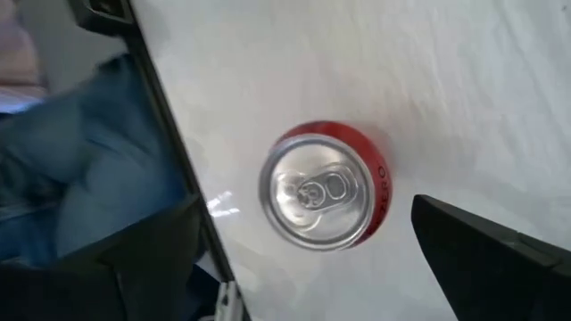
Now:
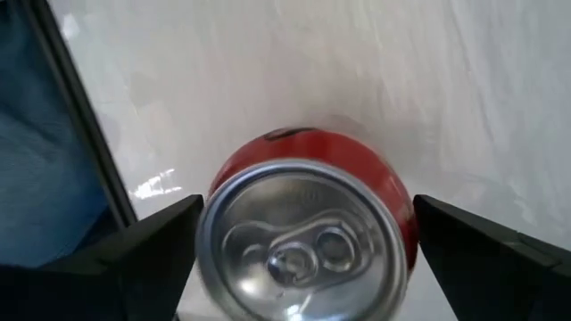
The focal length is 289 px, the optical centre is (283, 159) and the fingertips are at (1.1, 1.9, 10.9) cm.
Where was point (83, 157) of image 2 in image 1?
[170, 168]
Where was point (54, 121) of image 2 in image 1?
[148, 139]
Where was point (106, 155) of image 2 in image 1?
[189, 170]
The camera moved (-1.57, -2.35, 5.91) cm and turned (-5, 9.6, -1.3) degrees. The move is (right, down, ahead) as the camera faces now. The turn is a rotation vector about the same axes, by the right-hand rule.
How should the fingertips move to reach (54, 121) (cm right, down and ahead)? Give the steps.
In image 1: (148, 139)
Lens distortion: small, but the shift is too small to rely on once the turn is undone
Depth by eye ≈ 24.2 cm
Right of the camera ≈ -19.4 cm
Down from the camera ≈ -3.2 cm
From the fingertips = (right, down, depth) − fingertips = (-19.4, -3.2, 24.2) − (1.1, 1.9, 10.9) = (-20.5, -5.1, 13.3) cm
Between the fingers? no
